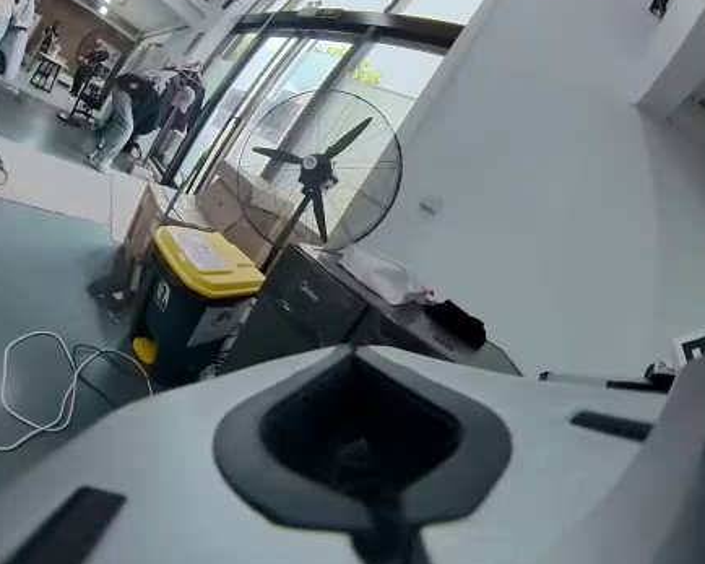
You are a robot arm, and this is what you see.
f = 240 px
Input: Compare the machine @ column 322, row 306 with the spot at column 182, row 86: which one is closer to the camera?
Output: the machine @ column 322, row 306
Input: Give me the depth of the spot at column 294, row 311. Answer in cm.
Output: roughly 46.8 cm
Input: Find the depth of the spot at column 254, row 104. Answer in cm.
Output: roughly 197.3 cm
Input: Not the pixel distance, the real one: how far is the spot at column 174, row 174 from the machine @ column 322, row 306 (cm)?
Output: roughly 320.2 cm
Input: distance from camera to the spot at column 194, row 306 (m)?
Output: roughly 0.740 m
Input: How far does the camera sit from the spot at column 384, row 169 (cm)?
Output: roughly 100.7 cm
